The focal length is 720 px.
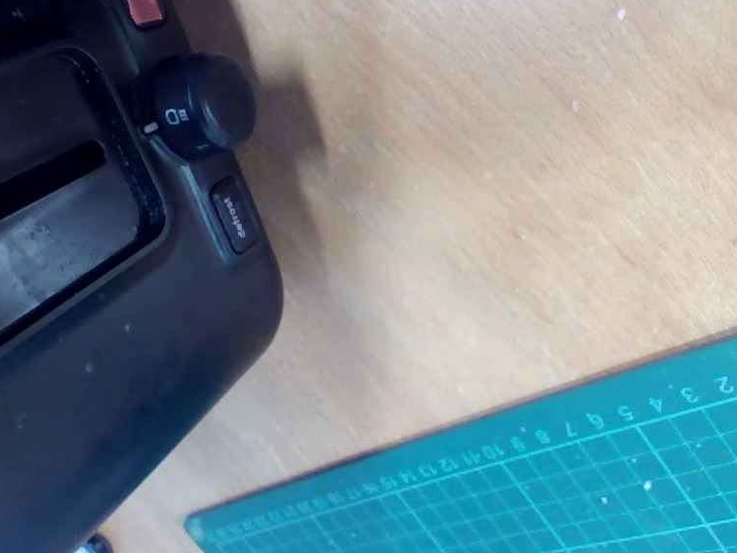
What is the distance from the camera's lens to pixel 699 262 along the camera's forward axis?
0.903 feet

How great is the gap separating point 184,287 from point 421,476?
0.629 feet

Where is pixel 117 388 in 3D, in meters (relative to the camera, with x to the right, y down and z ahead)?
(-0.084, 0.037, 0.241)

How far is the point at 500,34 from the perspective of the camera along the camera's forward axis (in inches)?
10.56

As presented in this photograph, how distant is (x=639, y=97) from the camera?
0.257 metres

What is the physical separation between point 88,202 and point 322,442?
23.0cm

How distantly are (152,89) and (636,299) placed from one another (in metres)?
0.204

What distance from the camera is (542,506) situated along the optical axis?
0.367 meters

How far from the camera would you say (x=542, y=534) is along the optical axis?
37.6cm

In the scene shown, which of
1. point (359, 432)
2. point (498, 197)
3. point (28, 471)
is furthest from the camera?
point (359, 432)

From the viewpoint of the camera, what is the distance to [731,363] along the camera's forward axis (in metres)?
0.287

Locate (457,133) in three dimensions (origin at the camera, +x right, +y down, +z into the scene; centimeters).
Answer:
(3.6, -5.9, 29.4)

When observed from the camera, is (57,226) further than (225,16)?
No

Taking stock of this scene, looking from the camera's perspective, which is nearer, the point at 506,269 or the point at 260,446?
the point at 506,269

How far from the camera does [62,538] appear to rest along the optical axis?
22.8cm

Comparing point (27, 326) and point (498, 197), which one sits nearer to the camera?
point (27, 326)

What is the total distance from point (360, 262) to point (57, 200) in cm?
15.2

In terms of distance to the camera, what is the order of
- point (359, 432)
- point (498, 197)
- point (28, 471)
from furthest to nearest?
1. point (359, 432)
2. point (498, 197)
3. point (28, 471)

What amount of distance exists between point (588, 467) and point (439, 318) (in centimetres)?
10.0

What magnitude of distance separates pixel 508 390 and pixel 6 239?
22.7 centimetres

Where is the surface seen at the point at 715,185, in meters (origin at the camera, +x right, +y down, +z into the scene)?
(0.125, -0.033, 0.260)

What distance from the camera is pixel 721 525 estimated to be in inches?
12.78

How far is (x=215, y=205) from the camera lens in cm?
28.5
